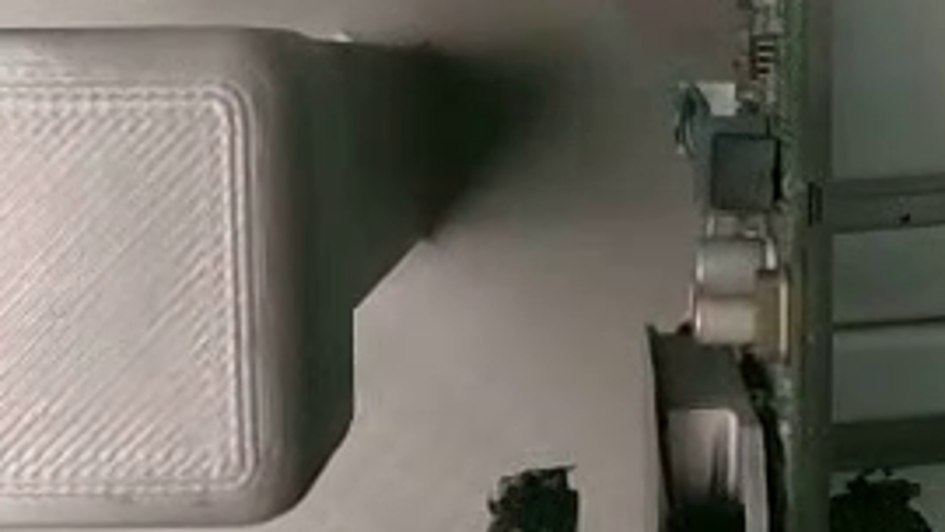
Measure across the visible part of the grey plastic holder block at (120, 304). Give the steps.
Physical span: about 2.8 cm
Opposite edges: (120, 33), (120, 523)
Span in the image = 523 - 33 = 490 px
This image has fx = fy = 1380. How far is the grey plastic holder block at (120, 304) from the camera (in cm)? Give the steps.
Depth = focal length * physical span / span in the image = 1380 * 2.8 / 490 = 7.9 cm
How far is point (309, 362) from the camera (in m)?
0.08
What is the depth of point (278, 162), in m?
0.08
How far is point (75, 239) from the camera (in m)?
0.08
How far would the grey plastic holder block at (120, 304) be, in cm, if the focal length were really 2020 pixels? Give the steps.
Depth = focal length * physical span / span in the image = 2020 * 2.8 / 490 = 11.5 cm
